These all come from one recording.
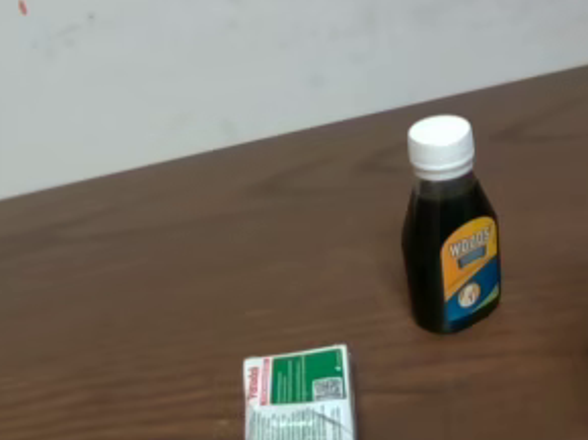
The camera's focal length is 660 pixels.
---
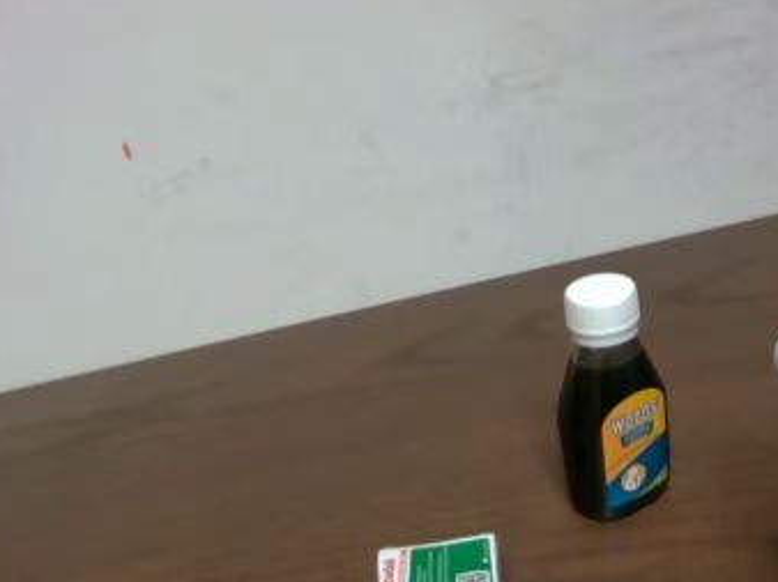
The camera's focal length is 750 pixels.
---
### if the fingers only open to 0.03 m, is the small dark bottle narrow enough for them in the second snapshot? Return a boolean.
False

